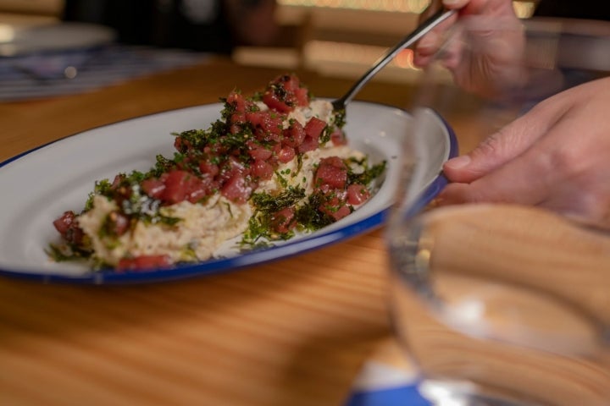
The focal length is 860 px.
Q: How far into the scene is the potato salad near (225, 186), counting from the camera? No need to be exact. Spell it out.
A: forty-four centimetres
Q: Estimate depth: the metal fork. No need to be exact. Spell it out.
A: fifty-seven centimetres
